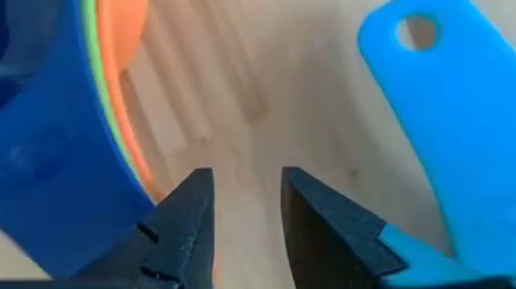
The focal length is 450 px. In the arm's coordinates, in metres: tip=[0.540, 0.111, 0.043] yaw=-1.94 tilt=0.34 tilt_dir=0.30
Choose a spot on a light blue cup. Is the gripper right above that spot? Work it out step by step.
Light blue cup: pixel (491, 163)
Going straight down, the gripper lands at: (267, 154)
Offset right in the image ≈ 0.057 m
Offset up in the image ≈ 0.006 m, after correcting for the viewing angle (in raw pixels, the point is below the landing spot)
Image right, in the arm's axes = (cos(yaw), sin(yaw)) = (cos(-1.94), sin(-1.94)) = (-0.361, -0.933)
Image up, in the arm's axes = (-sin(yaw), cos(yaw)) = (0.933, -0.361)
Move = offset right × image right + offset up × image up = 0.057 × (-0.361, -0.933) + 0.006 × (0.933, -0.361) = (-0.015, -0.055) m
Goal = tip + move = (0.540, 0.111) + (-0.015, -0.055) = (0.525, 0.056) m
Length of the move = √((-0.015)² + (-0.055)²) = 0.057 m
Lined up (within 0.02 m)? 0.057 ≥ 0.02, so no
